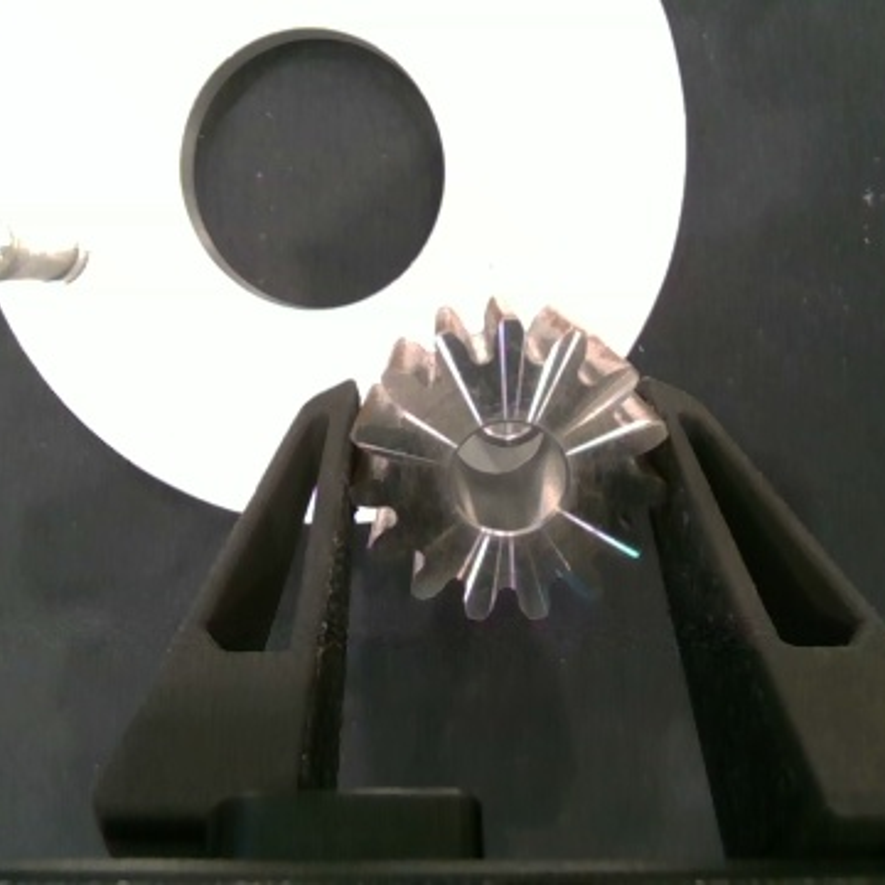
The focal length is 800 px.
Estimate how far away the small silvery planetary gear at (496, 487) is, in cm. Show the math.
True size ~ 3.8 cm
Edges: (460, 584), (561, 317)
Size in pixels = sqrt((561 - 460)**2 + (584 - 317)**2) = 285 px
Distance from the camera = focal length * true size / size in pixels = 800 * 3.8 / 285 = 10.7 cm
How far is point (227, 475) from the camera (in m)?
0.17
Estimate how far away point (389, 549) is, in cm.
11.1
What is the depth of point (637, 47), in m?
0.14
